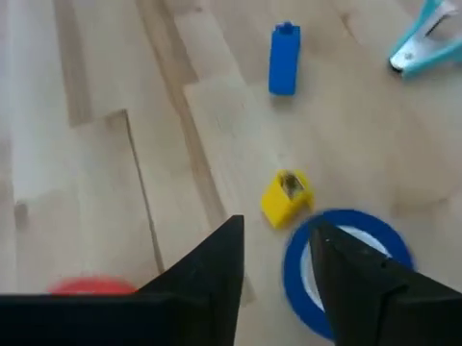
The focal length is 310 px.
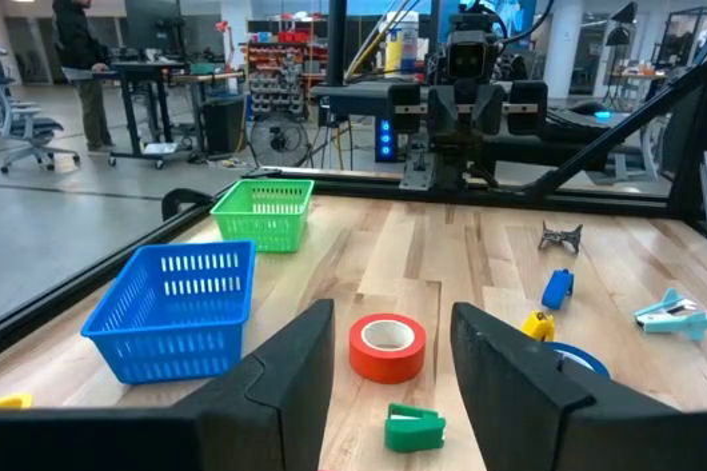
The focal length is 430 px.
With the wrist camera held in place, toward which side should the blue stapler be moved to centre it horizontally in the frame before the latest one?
left

